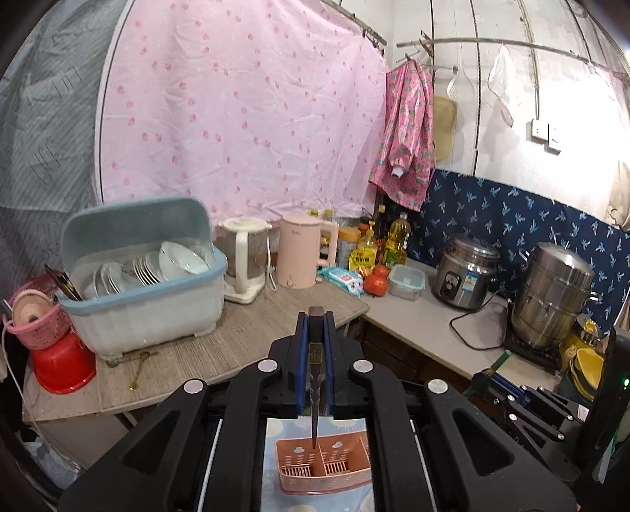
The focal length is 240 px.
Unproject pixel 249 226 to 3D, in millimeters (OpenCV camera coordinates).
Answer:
(-193, -86, 684)

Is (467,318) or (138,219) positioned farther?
(467,318)

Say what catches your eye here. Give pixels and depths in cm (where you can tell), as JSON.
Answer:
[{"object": "dark brown chopstick", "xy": [315, 378]}, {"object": "rice cooker", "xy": [465, 276], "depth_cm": 77.1}, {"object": "covered dish rack", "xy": [145, 284]}, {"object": "counter", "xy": [243, 339], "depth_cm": 55.6}, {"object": "red bowl", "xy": [62, 362]}, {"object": "pink slotted utensil basket", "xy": [339, 479]}]

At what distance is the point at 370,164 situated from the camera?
3.621ft

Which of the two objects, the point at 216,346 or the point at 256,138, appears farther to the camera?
the point at 256,138

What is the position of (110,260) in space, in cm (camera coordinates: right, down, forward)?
(-56.2, 1.3, 48.9)

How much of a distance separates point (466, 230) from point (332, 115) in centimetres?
81.3

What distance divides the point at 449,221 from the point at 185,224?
1.13 meters

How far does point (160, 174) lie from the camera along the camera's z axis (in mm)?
543

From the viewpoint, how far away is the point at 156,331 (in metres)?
0.42

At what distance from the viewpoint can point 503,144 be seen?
32.65 inches

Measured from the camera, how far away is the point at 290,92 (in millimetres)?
702

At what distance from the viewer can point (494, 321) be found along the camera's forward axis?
761 millimetres

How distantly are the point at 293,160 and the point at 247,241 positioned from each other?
37.9 cm

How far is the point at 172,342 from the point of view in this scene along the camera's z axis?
48.6cm

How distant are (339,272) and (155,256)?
0.66 metres

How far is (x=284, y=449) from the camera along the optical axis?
0.26 meters

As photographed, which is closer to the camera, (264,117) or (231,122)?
(231,122)
